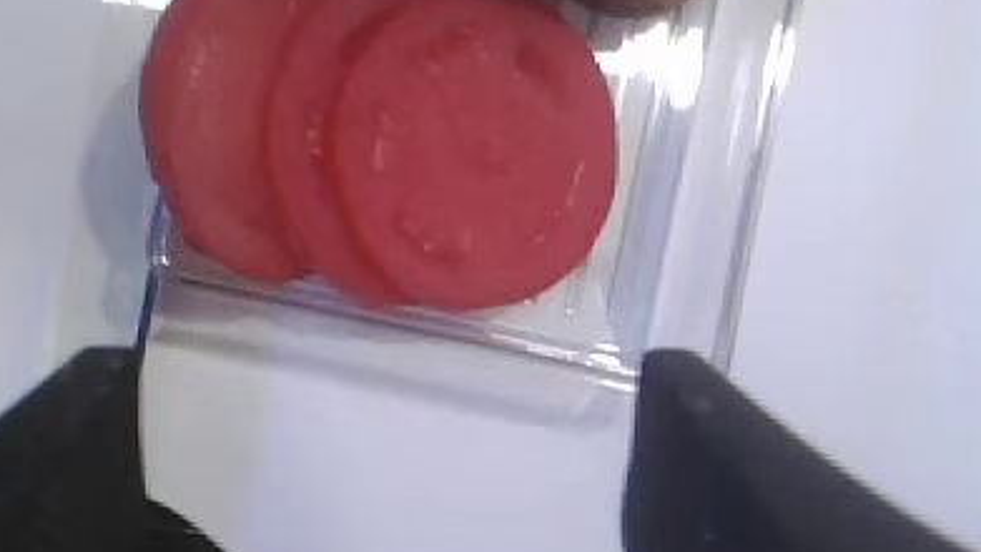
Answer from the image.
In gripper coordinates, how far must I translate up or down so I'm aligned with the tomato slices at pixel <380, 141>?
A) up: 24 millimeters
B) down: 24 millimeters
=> B)
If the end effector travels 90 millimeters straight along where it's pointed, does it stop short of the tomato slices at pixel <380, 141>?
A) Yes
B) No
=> A)
